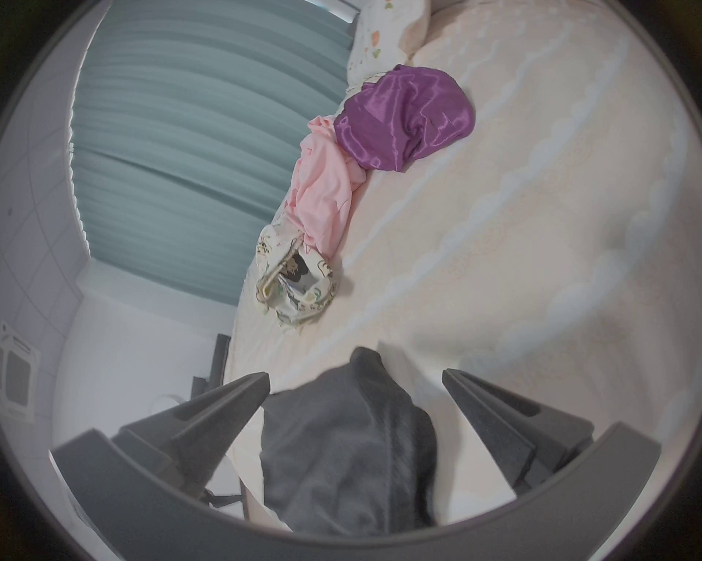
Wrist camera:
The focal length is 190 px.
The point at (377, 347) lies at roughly fifteen centimetres from the camera.
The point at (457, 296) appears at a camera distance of eleven centimetres.
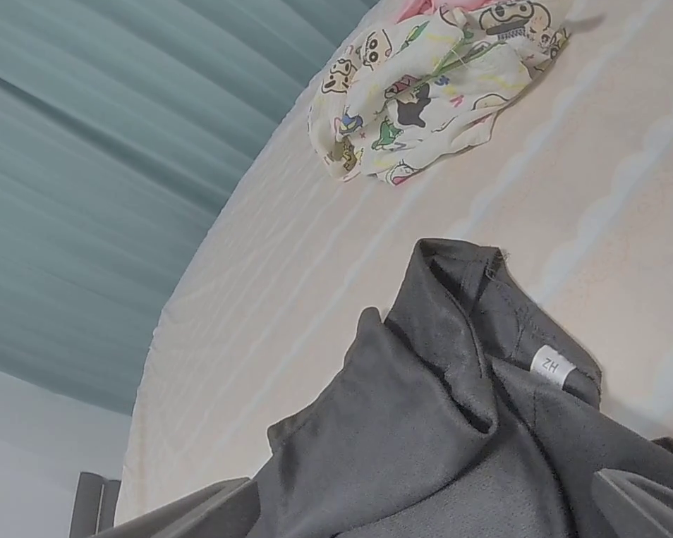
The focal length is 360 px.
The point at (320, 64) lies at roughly one hundred forty-eight centimetres from the camera.
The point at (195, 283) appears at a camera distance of one hundred nine centimetres.
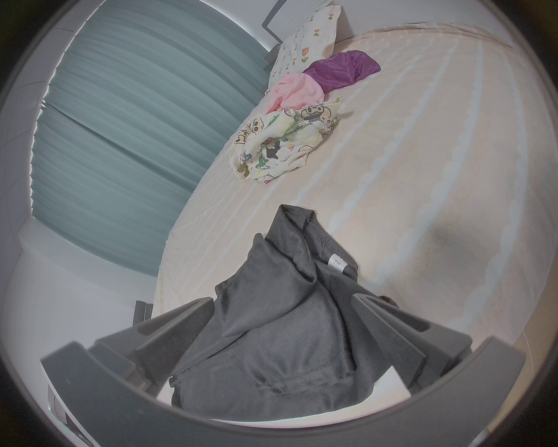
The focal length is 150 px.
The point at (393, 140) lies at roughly fifteen centimetres from the camera.
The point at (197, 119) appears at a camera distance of one hundred fourteen centimetres.
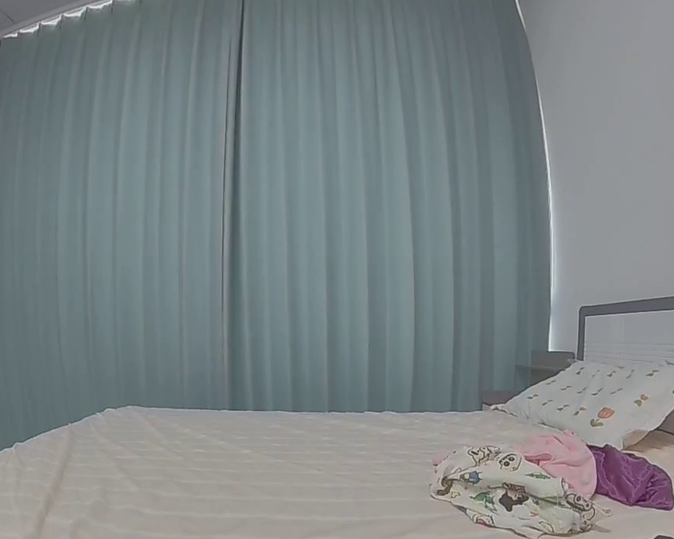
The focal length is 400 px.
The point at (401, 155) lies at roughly two hundred ten centimetres from the camera.
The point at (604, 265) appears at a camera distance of one hundred fifty-four centimetres.
